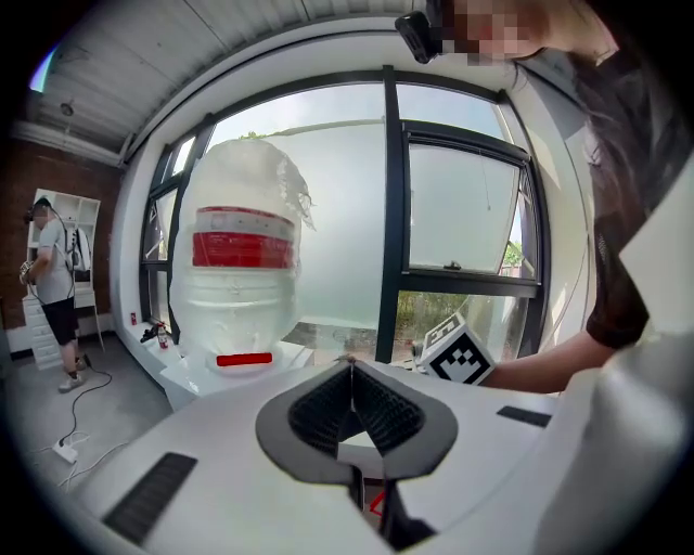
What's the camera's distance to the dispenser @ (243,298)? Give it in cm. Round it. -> About 25 cm.
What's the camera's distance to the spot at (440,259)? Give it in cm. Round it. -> About 77 cm.
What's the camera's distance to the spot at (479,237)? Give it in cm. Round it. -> About 74 cm.
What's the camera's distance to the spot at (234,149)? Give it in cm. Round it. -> About 22 cm.
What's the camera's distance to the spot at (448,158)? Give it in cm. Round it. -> About 71 cm.
